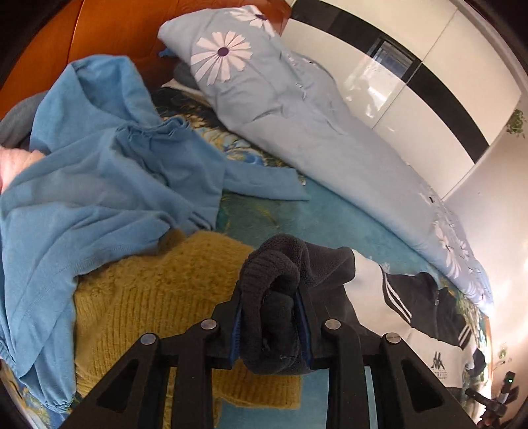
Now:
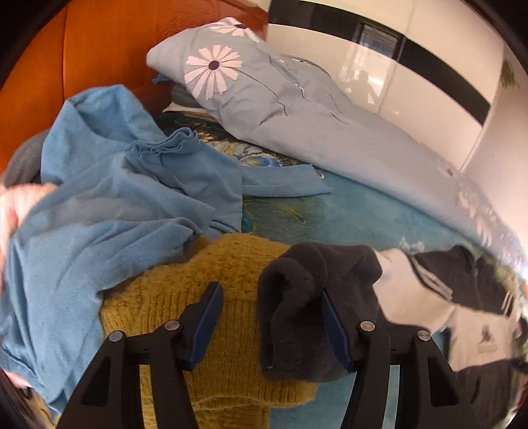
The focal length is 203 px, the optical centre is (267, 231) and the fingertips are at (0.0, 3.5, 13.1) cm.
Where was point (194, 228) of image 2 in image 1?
[171, 223]
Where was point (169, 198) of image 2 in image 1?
[152, 189]
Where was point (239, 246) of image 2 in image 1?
[211, 248]
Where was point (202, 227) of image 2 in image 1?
[178, 222]
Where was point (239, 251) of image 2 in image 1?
[210, 253]
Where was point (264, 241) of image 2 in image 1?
[235, 244]
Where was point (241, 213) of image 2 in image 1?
[218, 208]
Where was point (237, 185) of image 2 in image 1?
[218, 179]
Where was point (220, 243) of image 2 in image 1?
[193, 243]
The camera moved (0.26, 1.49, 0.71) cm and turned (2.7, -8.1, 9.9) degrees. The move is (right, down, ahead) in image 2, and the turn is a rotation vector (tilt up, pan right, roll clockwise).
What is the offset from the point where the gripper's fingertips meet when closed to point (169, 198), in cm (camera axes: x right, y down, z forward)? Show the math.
Same point in image 1: (152, 189)
Lens distortion: large, but it mostly cancels out here
With the camera's turn undone = (152, 189) rotated by (-2.7, 8.1, -9.9) degrees = (184, 218)
Shift in y = 218 - 198 = 20 px
Pixels from centre = 218 - 231 = -13 px
Depth = (focal length * move down - pixels from centre * move ahead) / shift = (203 * 1.49 - (-13) * 0.71) / 20 = (302.47 - (-9.23)) / 20 = 311.7 / 20 = 15.6 cm
Right of the camera: about -8.3 cm
Down from the camera: about -2.8 cm
Offset = (right, down, depth) - fingertips = (-8.3, -2.8, 15.6) - (0.0, 3.5, 13.1) = (-8.3, -6.3, 2.5) cm
Between the fingers? no
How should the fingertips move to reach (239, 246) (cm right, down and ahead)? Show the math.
Same point in image 1: (211, 248)
Lens distortion: small
With the camera's turn undone = (211, 248) rotated by (-2.7, 8.1, -9.9) degrees = (245, 264)
Shift in y = 264 - 246 = 18 px
Pixels from centre = 264 - 231 = 33 px
Depth = (focal length * move down - pixels from centre * move ahead) / shift = (203 * 1.49 - 33 * 0.71) / 18 = (302.47 - 23.43) / 18 = 279.04 / 18 = 15.5 cm
Right of the camera = (x - centre x) * depth / focal length = (239 - 267) * 15.5 / 203 = -2.1 cm
Down from the camera = (y - centre y) * depth / focal length = (246 - 231) * 15.5 / 203 = 1.1 cm
Offset = (right, down, depth) - fingertips = (-2.1, 1.1, 15.5) - (0.0, 3.5, 13.1) = (-2.1, -2.4, 2.4) cm
Between the fingers? no
